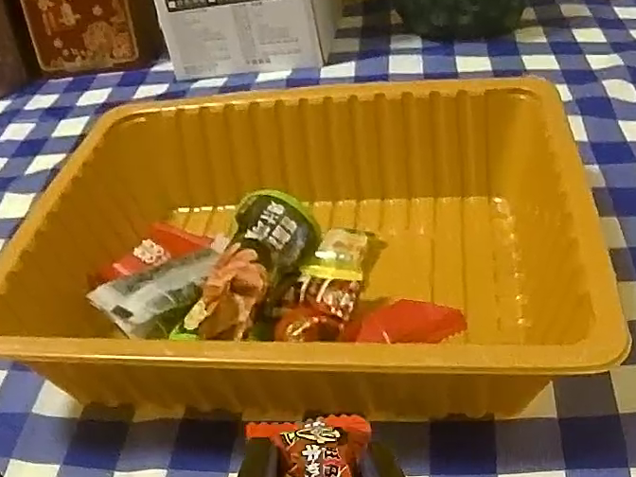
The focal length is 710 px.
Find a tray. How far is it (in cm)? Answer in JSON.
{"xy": [464, 174], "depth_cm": 39.6}
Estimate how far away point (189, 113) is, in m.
0.406
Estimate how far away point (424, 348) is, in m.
0.238
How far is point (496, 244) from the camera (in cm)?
36.9
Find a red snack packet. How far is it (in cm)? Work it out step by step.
Pixel: (401, 319)
Opposite edges: (360, 321), (465, 321)
Size in the image = 465 − 360 = 105 px
Real size ≈ 4.2 cm
Distance = focal length × real size ÷ size in the image = 710 × 4.2 ÷ 105 = 28.4 cm
